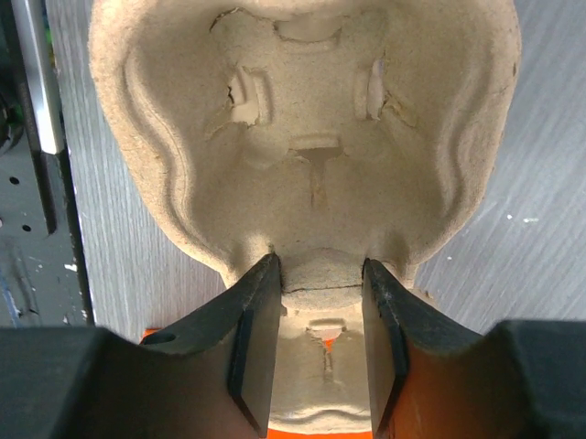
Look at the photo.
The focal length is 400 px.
How much distance separates the camera from the point at (538, 54) (inches)?
=> 8.8
Is the distance from the camera to the point at (411, 108) greater than the distance to the point at (300, 305)? True or false?
=> False
Okay, how far behind the point at (328, 207) does the point at (44, 118) sit (inches)?
=> 4.6
Estimate depth: the point at (428, 173). [inches]
=> 4.7
How far back from the lens is the point at (255, 264) (inches)?
=> 5.4
Give me the direct distance from the point at (538, 54) to the point at (411, 108). [inches]
=> 6.5
